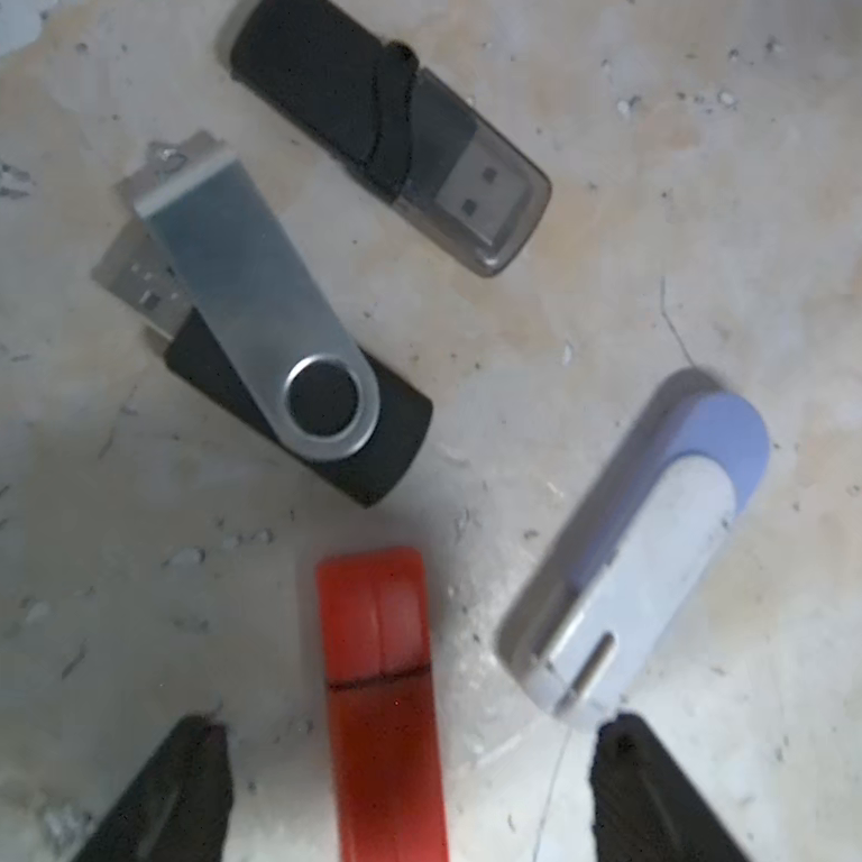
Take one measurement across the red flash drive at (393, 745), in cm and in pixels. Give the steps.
Physical size: about 1.6 cm
Edge pixels: (331, 751), (436, 742)
Size in the image = sqrt((436 - 331)^2 + (751 - 742)^2) = 105 px
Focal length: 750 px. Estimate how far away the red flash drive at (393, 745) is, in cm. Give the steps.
Distance = focal length * physical size / size in the image = 750 * 1.6 / 105 = 11.4 cm
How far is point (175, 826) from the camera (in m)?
0.075
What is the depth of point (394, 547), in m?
0.125
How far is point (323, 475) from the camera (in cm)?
11.6
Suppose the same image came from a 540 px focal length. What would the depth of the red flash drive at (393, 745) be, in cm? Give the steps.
Distance = focal length * physical size / size in the image = 540 * 1.6 / 105 = 8.2 cm
